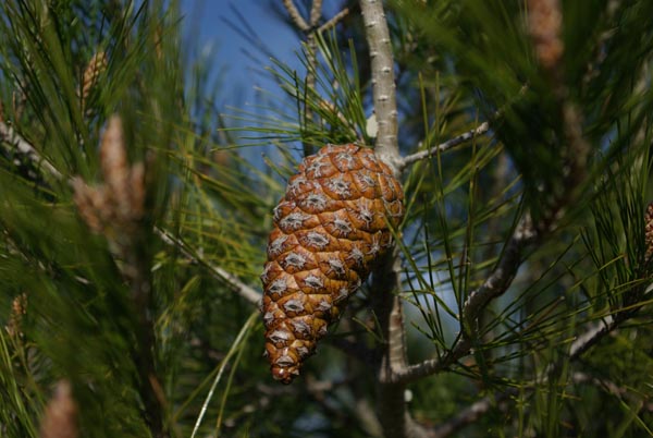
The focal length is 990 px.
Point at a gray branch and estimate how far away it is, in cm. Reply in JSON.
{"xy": [444, 146], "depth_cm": 44.7}
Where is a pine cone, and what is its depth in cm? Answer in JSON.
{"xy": [324, 248], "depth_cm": 41.4}
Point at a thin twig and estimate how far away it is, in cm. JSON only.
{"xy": [212, 268], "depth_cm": 51.4}
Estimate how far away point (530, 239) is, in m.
0.34
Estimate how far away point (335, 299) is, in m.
0.41
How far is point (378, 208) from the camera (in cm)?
42.7
